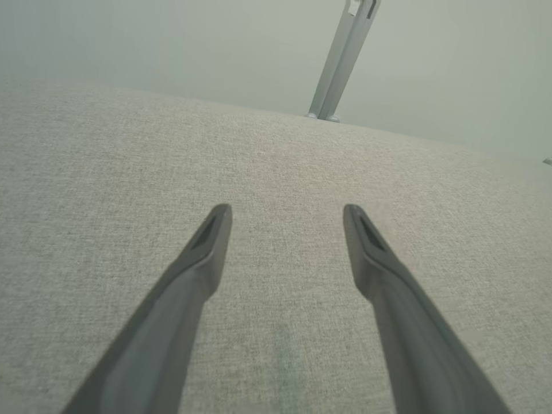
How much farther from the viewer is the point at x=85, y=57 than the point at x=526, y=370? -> 342 millimetres.
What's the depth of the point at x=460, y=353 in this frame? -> 56 millimetres.
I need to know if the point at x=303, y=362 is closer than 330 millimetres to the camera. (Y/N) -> Y.
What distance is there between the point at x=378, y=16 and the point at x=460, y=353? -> 690 millimetres.
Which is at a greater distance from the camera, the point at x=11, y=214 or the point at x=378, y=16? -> The point at x=378, y=16.
